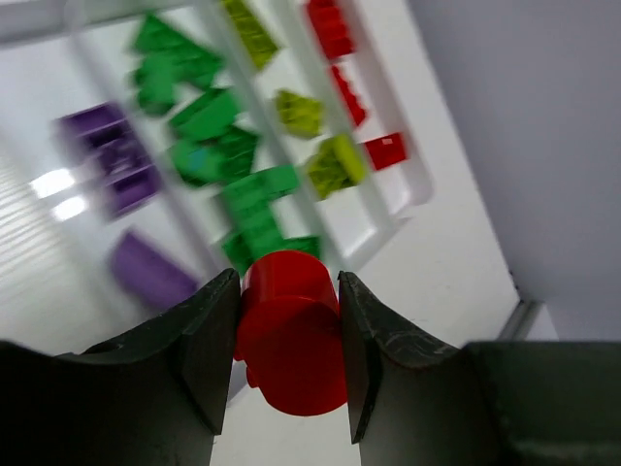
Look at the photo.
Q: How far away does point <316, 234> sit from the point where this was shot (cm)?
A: The distance between the lens and point <316, 234> is 34.4 centimeters.
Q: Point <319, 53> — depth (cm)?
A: Looking through the camera, point <319, 53> is about 37.9 centimeters away.
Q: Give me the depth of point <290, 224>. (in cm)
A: In this image, the depth of point <290, 224> is roughly 34.4 centimeters.
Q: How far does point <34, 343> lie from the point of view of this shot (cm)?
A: Measured from the camera, point <34, 343> is 22.7 centimeters away.
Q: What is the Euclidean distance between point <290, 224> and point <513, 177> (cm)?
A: The estimated distance from point <513, 177> to point <290, 224> is 40.4 centimeters.
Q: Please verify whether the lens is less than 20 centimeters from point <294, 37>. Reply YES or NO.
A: NO.
